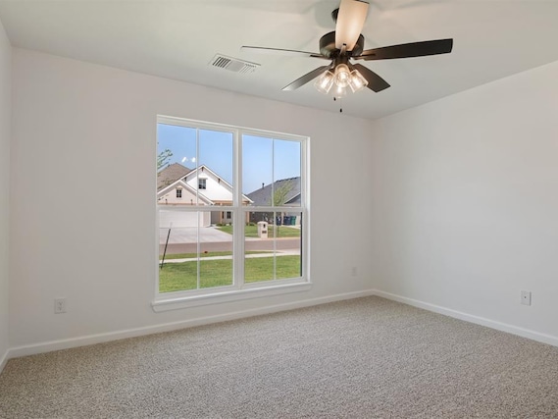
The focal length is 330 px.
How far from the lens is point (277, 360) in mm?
2591

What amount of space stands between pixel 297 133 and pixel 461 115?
1.82m

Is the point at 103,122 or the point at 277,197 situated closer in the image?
the point at 103,122

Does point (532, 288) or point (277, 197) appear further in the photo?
point (277, 197)

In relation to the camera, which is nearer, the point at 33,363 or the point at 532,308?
the point at 33,363

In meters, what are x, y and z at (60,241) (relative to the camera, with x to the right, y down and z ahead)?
(-1.83, 0.27, 2.82)

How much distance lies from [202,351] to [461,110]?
3538 millimetres

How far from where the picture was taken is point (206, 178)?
3631 millimetres

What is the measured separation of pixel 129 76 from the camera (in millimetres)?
3123

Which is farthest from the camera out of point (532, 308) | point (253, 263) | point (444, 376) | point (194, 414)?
point (253, 263)

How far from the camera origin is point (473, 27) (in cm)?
233

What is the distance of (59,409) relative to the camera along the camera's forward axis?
1.96 meters

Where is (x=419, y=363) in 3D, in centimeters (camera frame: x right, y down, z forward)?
(107, 117, 252)

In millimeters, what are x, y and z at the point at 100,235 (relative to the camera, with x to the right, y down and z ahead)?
(-1578, 225, 2982)

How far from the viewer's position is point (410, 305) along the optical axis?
4.11 metres

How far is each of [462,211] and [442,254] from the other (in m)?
0.55

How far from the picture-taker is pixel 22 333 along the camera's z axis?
268 cm

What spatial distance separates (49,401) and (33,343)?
89cm

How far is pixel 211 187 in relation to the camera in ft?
12.0

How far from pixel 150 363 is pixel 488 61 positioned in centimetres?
370

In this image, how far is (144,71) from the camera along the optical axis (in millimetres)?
3119

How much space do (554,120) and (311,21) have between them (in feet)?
7.61

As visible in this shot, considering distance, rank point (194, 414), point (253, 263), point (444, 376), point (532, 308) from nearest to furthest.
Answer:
point (194, 414), point (444, 376), point (532, 308), point (253, 263)
